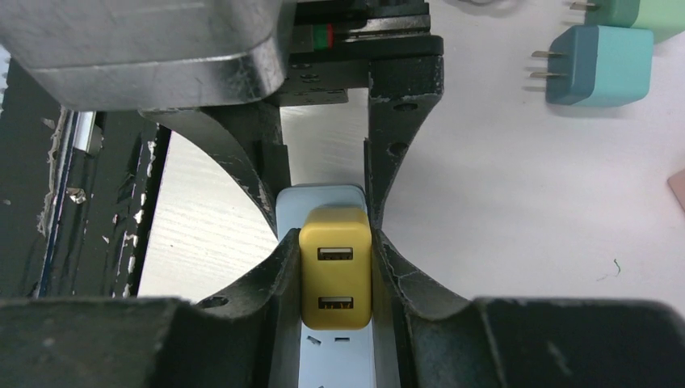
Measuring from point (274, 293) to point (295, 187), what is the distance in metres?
0.088

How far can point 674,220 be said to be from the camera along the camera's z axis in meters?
0.218

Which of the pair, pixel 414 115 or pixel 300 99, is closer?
pixel 414 115

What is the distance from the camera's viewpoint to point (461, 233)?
22.7 centimetres

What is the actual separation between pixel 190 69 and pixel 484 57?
22.0cm

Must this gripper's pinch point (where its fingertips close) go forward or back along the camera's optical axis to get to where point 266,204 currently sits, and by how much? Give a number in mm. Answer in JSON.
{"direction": "forward", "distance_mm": 19}

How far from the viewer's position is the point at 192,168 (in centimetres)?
23.9

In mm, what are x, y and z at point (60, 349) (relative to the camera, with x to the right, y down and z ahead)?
(-26, 14, 32)

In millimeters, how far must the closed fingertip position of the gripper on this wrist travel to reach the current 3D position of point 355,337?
52

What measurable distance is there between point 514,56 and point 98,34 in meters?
0.239

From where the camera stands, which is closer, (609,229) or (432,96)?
(432,96)

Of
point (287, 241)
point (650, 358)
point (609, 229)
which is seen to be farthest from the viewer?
point (609, 229)

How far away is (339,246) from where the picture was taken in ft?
0.400

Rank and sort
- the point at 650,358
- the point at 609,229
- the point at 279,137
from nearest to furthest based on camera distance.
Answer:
1. the point at 650,358
2. the point at 279,137
3. the point at 609,229

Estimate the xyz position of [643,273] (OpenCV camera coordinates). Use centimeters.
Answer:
(19.2, 5.0, 21.9)

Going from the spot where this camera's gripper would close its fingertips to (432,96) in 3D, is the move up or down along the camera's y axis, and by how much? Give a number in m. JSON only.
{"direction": "up", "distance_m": 0.045}

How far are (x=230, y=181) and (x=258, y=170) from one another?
0.306 ft

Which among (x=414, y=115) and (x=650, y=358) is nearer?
(x=650, y=358)

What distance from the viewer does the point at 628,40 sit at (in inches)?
7.63

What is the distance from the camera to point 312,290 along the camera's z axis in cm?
12.4

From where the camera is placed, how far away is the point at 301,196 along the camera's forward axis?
0.163 meters

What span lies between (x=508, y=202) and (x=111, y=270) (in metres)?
0.273

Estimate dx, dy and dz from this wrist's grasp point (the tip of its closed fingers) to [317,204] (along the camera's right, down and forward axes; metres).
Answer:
(-0.009, -0.012, 0.013)

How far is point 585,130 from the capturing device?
22.1 cm

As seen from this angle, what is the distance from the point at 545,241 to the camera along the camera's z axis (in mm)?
223

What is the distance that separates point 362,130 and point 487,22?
107 mm

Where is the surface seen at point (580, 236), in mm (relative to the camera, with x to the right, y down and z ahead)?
(153, 26, 222)
